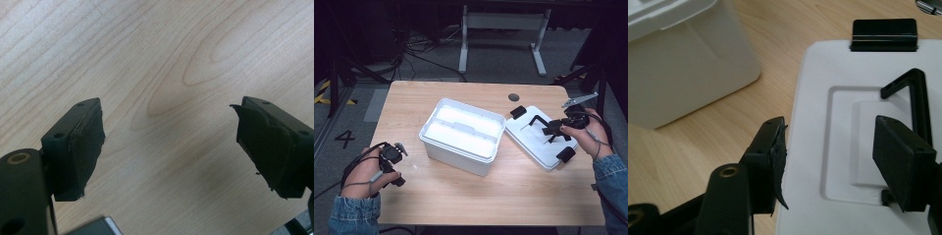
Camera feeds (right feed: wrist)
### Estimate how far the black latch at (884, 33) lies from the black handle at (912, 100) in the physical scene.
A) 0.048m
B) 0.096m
B

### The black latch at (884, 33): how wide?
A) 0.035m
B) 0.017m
A

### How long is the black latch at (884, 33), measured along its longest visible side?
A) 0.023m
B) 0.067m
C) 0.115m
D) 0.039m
B

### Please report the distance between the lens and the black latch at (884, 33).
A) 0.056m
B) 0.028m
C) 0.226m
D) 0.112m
C

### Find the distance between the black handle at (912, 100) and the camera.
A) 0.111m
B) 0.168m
B

